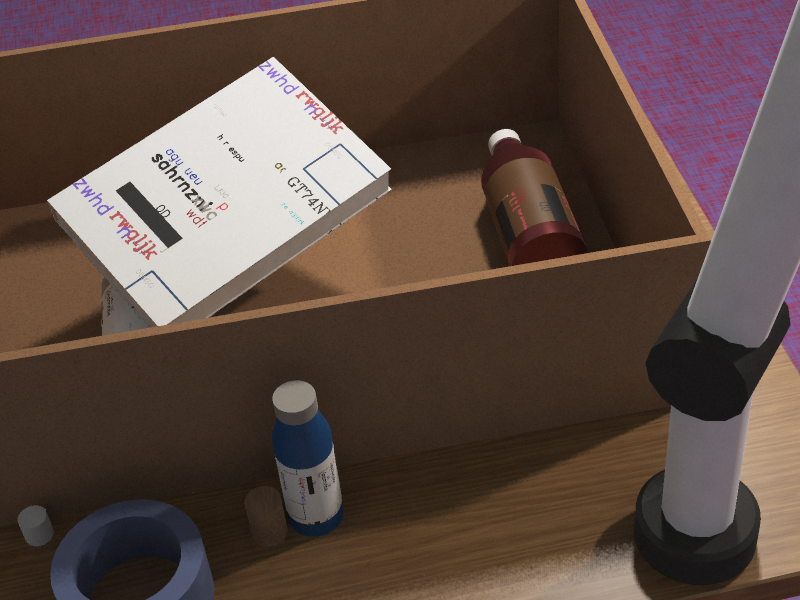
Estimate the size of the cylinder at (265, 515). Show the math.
True size ≈ 4.5 cm
Endpoints: (259, 487), (272, 545)
Size in pixels = √((272 − 259)² + (545 − 487)²) = 59 px
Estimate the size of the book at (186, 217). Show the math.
True size ≈ 23.6 cm
Endpoints: (104, 275), (333, 115)
Size in pixels = √((333 − 104)² + (275 − 115)²) = 279 px
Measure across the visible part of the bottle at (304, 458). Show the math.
True size ≈ 4.1 cm
Endpoints: (277, 463), (334, 453)
Size in pixels = √((334 − 277)² + (463 − 453)²) = 58 px
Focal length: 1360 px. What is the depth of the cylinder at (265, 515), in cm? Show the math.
Depth = focal length × true size / size in pixels = 1360 × 4.5 / 59 = 103.7 cm
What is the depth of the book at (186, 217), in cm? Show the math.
Depth = focal length × true size / size in pixels = 1360 × 23.6 / 279 = 115.0 cm
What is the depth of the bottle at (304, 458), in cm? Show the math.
Depth = focal length × true size / size in pixels = 1360 × 4.1 / 58 = 96.1 cm
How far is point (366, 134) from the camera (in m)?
1.334
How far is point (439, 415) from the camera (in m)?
1.039
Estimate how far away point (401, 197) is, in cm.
128.9
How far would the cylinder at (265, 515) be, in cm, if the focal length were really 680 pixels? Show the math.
Depth = focal length × true size / size in pixels = 680 × 4.5 / 59 = 51.9 cm
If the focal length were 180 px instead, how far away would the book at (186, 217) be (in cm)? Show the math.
Depth = focal length × true size / size in pixels = 180 × 23.6 / 279 = 15.2 cm
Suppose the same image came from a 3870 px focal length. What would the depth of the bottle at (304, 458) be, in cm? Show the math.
Depth = focal length × true size / size in pixels = 3870 × 4.1 / 58 = 273.6 cm
